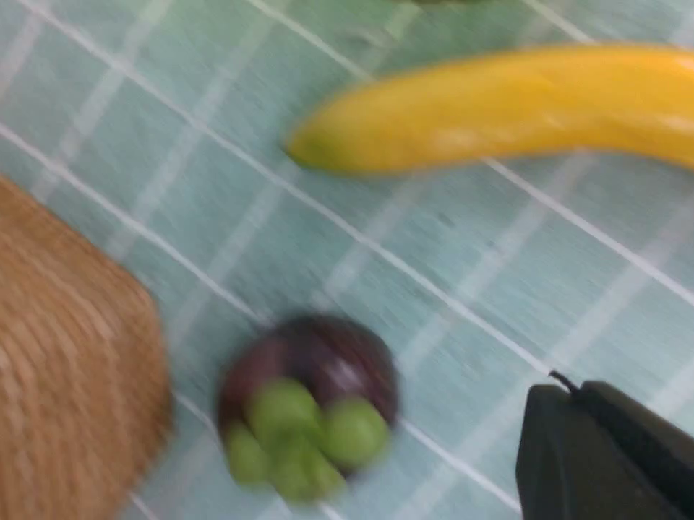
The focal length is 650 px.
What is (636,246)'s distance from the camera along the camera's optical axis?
22.7 cm

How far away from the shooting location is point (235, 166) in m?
0.248

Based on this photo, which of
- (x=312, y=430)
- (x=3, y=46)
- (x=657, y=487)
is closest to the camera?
(x=657, y=487)

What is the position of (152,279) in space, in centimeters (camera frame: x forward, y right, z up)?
(25.6, -7.7, -0.8)

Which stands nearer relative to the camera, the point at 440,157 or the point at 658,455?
the point at 658,455

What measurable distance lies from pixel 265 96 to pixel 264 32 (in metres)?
0.023

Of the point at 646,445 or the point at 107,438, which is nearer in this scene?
the point at 646,445

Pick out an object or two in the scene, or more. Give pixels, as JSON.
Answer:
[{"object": "mangosteen", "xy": [311, 390]}]

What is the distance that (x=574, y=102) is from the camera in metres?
0.193

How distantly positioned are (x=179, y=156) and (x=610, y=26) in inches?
6.26

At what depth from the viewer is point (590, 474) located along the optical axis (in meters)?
0.090

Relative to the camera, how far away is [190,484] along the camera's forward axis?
25.9 cm

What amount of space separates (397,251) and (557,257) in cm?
5.5

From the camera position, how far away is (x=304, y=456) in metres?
0.197

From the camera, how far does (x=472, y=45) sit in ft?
0.751

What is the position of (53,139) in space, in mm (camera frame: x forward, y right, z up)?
(260, -118, 49)

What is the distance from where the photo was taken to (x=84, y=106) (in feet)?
0.843

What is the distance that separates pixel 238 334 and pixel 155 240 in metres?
0.050
